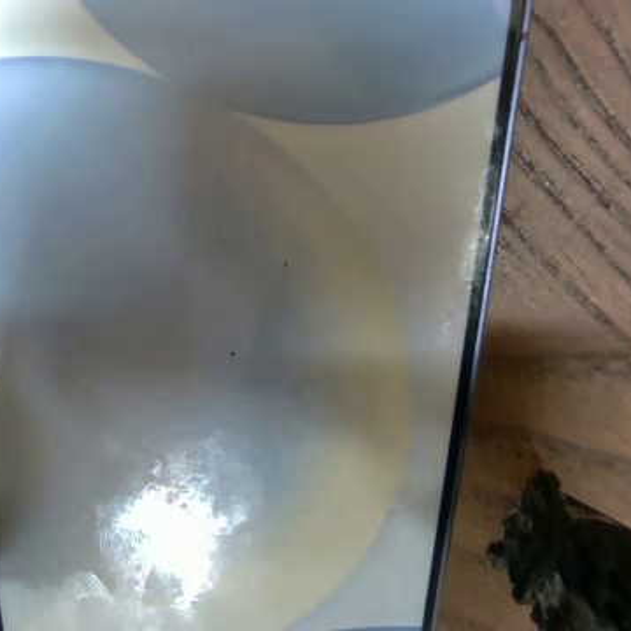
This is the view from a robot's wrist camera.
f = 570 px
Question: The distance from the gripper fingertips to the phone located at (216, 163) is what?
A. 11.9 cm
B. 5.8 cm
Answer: B. 5.8 cm

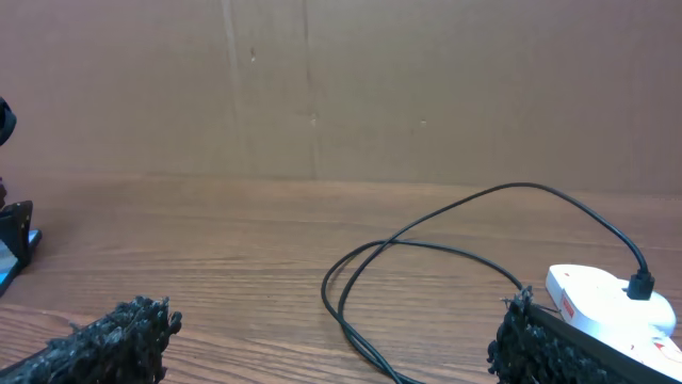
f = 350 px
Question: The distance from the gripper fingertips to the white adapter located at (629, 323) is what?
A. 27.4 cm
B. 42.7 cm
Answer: A. 27.4 cm

